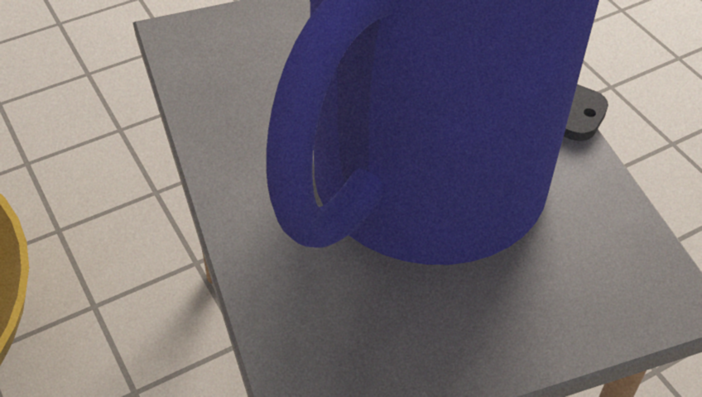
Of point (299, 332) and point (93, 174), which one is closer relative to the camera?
point (299, 332)

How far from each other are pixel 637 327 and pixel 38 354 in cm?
25.7

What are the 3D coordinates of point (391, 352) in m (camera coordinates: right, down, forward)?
(0.010, 0.040, 0.244)

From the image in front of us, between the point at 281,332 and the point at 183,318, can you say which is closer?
the point at 281,332

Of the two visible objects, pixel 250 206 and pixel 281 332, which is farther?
pixel 250 206

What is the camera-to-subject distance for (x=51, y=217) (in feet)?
1.463

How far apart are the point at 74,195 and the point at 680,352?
0.305 meters

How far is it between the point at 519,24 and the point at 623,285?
94 mm

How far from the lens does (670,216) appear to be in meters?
0.452

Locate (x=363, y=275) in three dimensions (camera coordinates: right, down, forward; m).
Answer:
(0.003, 0.021, 0.260)

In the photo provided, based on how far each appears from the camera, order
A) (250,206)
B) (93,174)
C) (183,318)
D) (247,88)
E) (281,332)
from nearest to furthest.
(281,332)
(250,206)
(247,88)
(183,318)
(93,174)

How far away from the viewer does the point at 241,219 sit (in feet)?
0.894

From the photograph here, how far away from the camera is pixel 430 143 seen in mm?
226

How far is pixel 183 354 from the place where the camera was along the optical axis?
0.399 meters

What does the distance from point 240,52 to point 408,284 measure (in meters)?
0.110

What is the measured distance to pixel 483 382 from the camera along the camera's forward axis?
0.784 feet

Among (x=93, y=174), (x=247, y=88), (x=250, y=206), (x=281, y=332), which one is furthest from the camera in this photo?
(x=93, y=174)

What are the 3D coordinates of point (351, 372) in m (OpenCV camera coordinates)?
(0.000, 0.044, 0.240)

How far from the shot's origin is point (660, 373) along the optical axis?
15.58 inches

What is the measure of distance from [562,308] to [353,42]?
0.095 meters

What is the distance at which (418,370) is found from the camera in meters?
0.241

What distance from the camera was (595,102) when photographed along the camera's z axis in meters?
0.301

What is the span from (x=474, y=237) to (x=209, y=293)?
0.193m
